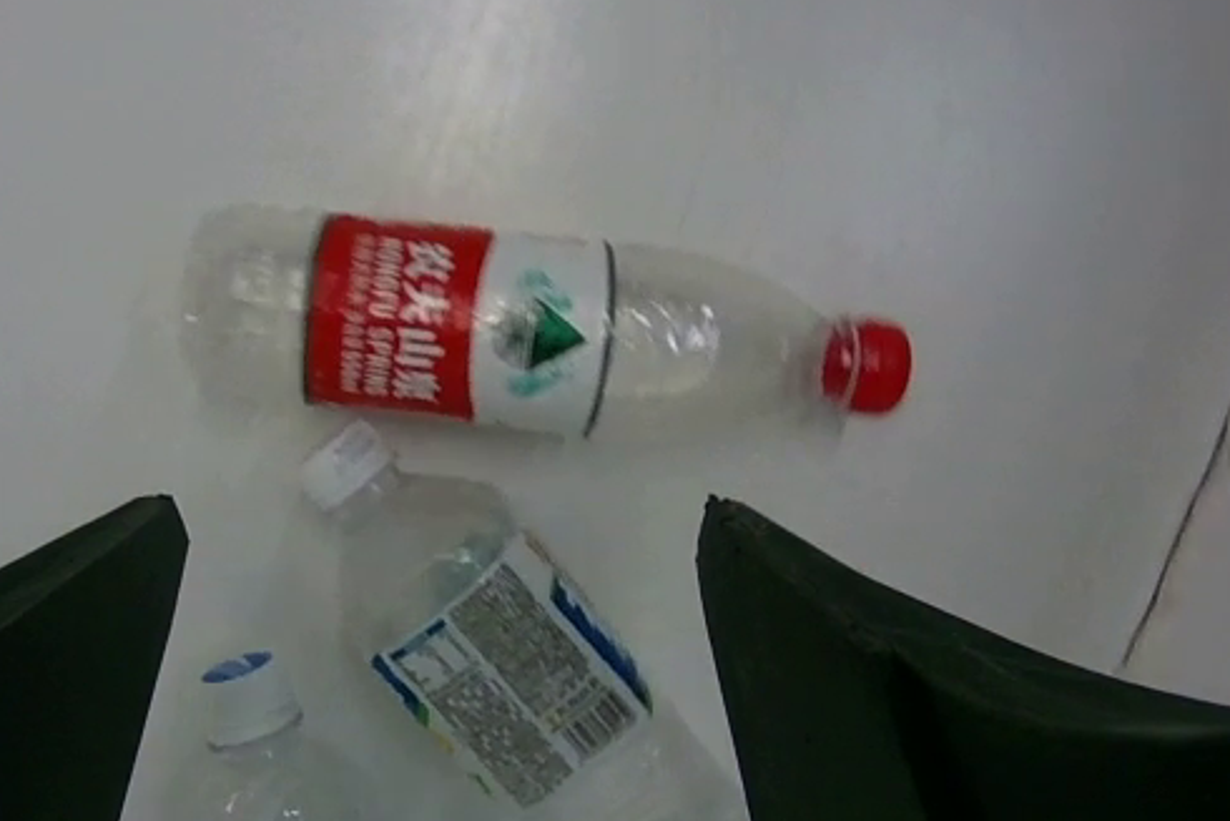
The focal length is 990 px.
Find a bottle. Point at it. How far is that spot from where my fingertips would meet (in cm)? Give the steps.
Where the fingertips would meet: pixel (429, 525), depth: about 14.9 cm
Bottle: pixel (478, 633), depth: about 29.6 cm
Forward = object depth - fingertip depth = 29.6 - 14.9 = 14.7 cm
Right of the fingertips: about 0.8 cm
Down from the fingertips: about 5.1 cm
Distance = sqrt(forward^2 + right^2 + down^2) = sqrt(14.7^2 + 0.8^2 + 5.1^2) = 15.6 cm
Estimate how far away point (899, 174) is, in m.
0.344
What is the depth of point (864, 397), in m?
0.317
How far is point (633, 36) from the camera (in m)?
0.336
